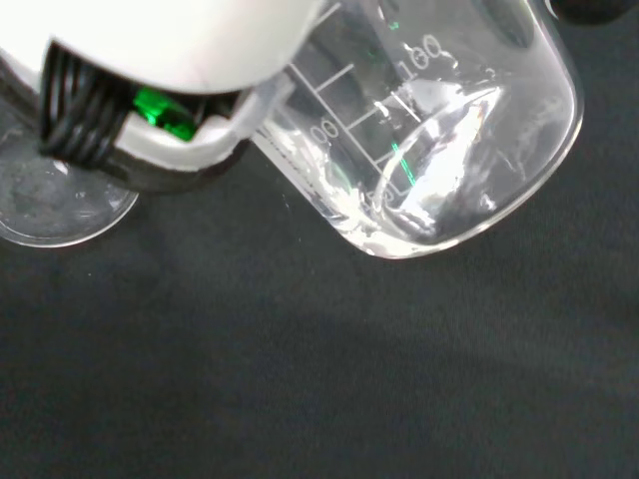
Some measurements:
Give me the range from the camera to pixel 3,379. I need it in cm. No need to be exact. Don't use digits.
twenty centimetres
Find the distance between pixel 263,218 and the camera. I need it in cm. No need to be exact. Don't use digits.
twenty-four centimetres
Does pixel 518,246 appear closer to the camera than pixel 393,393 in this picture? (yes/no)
no
